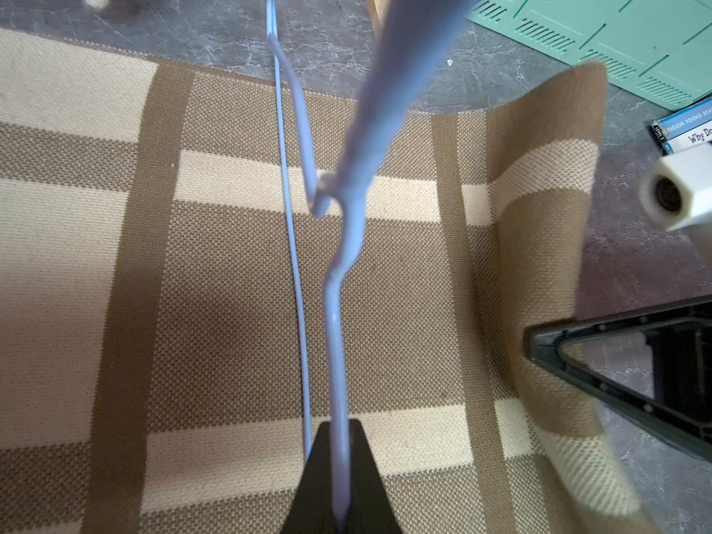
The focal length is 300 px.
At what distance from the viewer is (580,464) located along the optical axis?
168mm

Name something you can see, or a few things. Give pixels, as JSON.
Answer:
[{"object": "blue hanger", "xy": [335, 324]}]

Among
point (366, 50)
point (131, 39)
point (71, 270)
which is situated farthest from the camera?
point (366, 50)

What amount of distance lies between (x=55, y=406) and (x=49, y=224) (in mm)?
83

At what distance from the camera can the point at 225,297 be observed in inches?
6.37

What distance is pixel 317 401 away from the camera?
0.541ft

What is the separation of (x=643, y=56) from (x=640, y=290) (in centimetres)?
22.2

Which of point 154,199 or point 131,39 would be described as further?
point 131,39

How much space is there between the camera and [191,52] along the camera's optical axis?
0.199m

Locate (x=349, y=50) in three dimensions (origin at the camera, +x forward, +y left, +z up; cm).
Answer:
(24.2, 0.6, 16.5)

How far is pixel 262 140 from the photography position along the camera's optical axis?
0.625ft

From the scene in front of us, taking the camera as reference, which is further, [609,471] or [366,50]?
[366,50]

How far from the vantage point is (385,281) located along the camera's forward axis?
0.194 metres

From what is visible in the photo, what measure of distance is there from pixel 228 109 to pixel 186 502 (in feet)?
0.671

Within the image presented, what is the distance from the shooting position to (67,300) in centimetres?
13.8

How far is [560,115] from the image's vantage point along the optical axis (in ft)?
0.635

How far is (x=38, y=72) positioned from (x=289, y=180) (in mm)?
146

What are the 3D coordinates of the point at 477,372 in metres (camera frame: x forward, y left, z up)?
(0.199, -0.078, -0.064)
